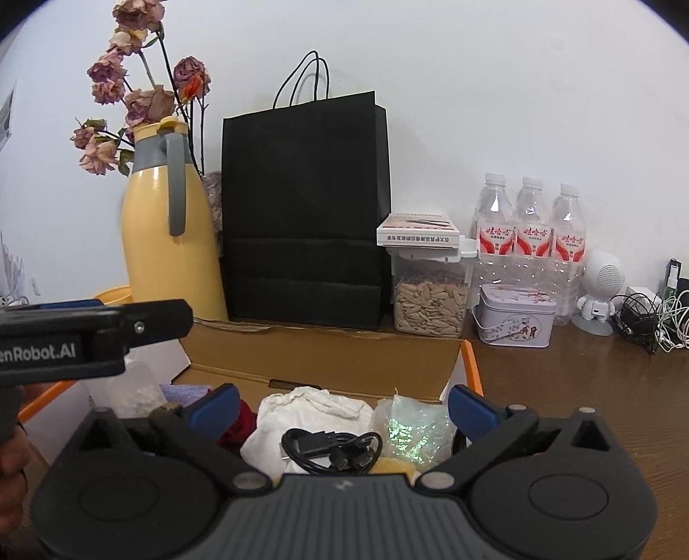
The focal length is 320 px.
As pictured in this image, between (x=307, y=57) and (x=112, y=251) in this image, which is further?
(x=112, y=251)

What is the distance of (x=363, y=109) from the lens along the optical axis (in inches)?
13.76

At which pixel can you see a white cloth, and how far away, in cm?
(315, 405), 22.5 cm

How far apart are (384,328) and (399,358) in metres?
0.176

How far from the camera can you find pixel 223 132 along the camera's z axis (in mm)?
426

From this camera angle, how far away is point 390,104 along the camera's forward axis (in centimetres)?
44.1

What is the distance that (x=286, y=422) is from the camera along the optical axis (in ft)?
0.660

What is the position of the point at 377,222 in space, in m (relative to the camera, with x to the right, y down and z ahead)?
(0.042, -0.114, 0.403)

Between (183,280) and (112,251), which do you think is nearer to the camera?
(183,280)

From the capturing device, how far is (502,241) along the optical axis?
0.426 meters

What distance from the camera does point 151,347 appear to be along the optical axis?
30.7cm

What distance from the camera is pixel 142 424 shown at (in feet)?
0.245

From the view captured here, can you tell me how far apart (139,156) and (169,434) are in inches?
16.61

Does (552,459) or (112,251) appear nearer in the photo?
(552,459)

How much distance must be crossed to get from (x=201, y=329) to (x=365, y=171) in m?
0.277

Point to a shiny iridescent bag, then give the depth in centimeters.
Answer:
(405, 431), 19.1 centimeters

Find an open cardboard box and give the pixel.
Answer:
(327, 349)

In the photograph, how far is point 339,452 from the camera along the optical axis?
16.2 centimetres

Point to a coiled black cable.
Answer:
[332,448]

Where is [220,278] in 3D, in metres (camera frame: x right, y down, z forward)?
(-0.182, -0.048, 0.441)

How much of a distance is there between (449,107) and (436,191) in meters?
0.148
